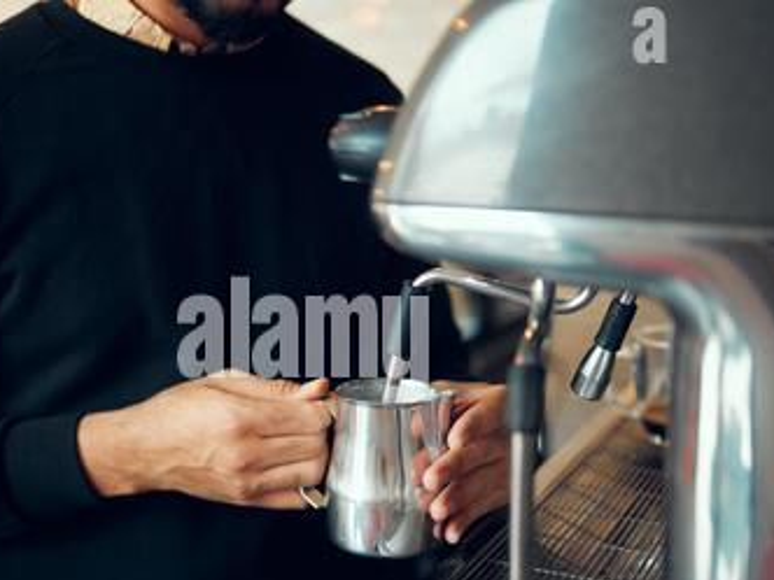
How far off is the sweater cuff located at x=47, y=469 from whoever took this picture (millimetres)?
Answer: 1119 mm
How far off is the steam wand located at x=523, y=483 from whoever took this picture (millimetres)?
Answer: 821 mm
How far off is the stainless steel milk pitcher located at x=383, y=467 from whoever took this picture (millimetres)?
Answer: 994 mm
